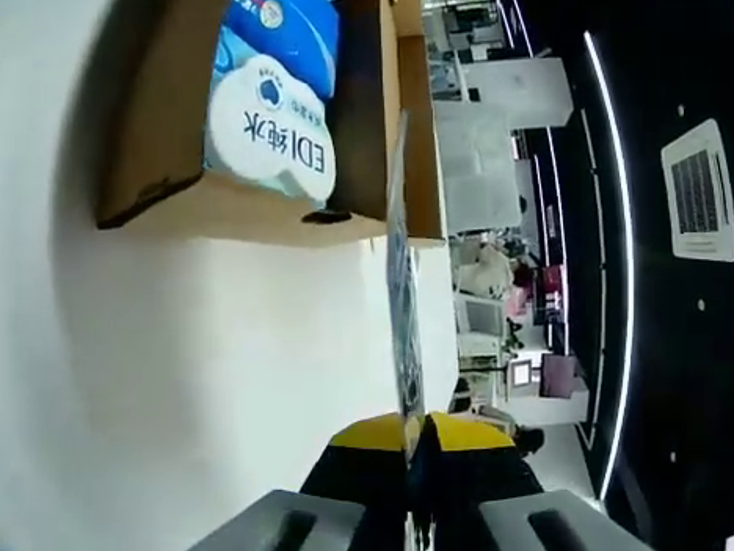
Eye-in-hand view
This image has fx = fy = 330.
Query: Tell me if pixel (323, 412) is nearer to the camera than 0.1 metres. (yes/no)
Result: no
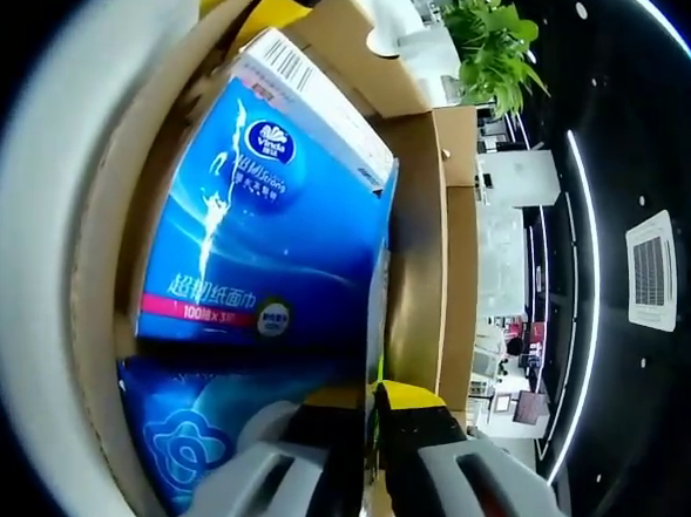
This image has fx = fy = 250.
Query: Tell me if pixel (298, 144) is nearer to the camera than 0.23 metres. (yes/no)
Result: yes
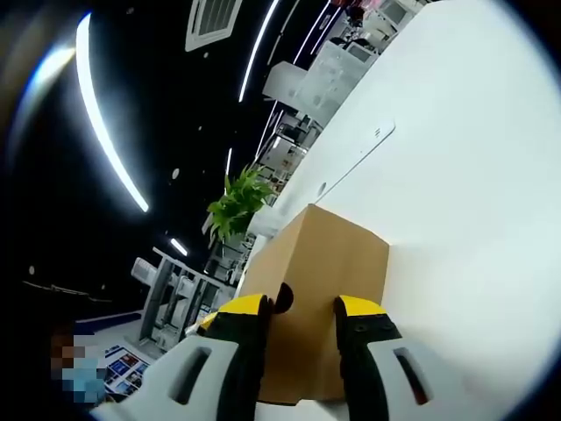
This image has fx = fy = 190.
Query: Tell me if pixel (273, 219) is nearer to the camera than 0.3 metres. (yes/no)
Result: no
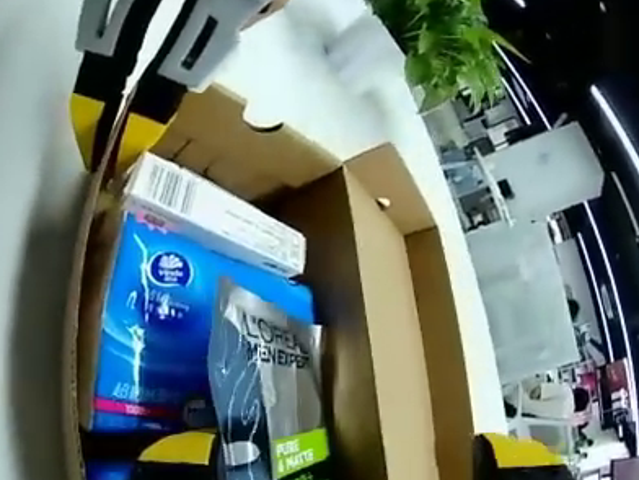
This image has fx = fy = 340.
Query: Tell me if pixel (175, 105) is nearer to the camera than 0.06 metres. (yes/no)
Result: no
